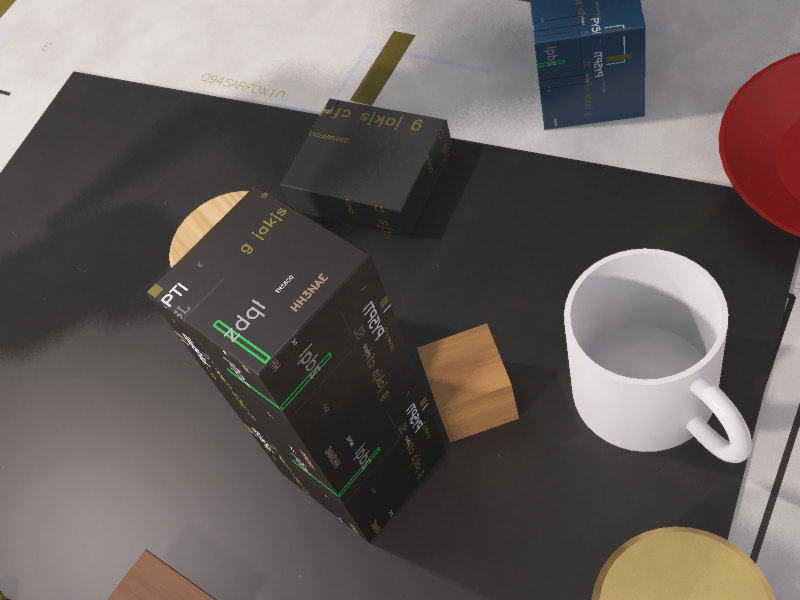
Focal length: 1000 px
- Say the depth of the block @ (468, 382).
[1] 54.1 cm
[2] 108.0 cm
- [1] 54.1 cm
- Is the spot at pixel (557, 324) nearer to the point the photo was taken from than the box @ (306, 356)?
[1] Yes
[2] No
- [2] No
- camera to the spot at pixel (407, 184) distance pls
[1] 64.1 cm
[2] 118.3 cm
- [1] 64.1 cm
